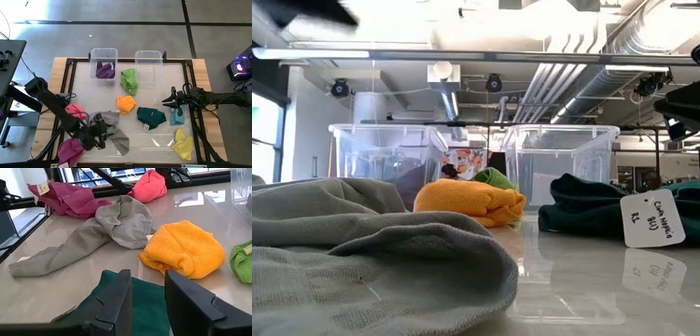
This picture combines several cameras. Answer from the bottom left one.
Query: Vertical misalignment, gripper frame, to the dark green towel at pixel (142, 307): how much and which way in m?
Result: Down by 0.113 m
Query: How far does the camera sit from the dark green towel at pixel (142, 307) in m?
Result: 0.264 m
